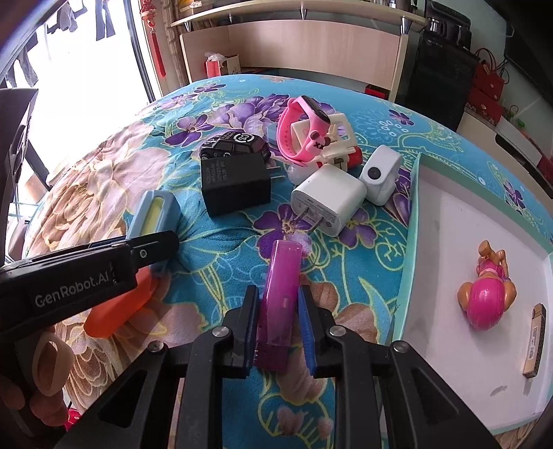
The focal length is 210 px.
If we want the black charger and the pink watch less likely to touch, which way should the black charger be nudged sideways in the picture, left or right?
1. left
2. right
1
If a crop box centered on the pink watch were slid until it was centered on the black charger, would it slide left or right?
1. right
2. left
2
